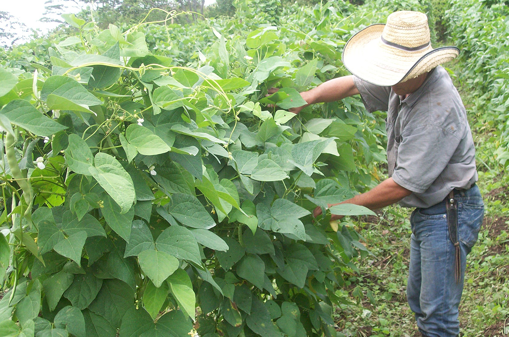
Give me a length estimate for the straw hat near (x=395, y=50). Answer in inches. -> 14.9 inches
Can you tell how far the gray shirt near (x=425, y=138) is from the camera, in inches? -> 85.0 inches
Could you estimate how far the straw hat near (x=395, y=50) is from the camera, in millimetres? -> 2147 millimetres
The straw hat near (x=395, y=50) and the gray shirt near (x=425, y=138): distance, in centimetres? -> 30.8 centimetres
